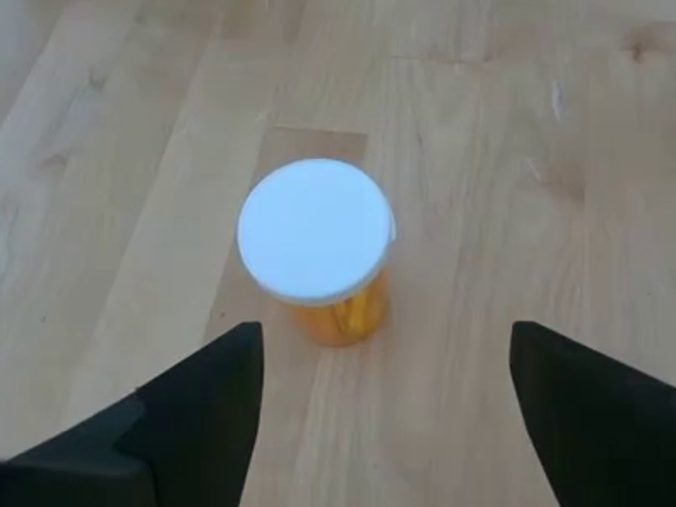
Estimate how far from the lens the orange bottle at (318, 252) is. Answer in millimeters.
153 mm.
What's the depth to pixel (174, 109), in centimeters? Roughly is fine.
27 cm.
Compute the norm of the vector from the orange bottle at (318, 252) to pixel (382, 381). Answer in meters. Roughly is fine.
0.07 m.
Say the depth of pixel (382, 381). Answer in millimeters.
200 mm.
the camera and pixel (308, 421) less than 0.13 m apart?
Nope.
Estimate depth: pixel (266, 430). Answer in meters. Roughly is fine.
0.20 m.
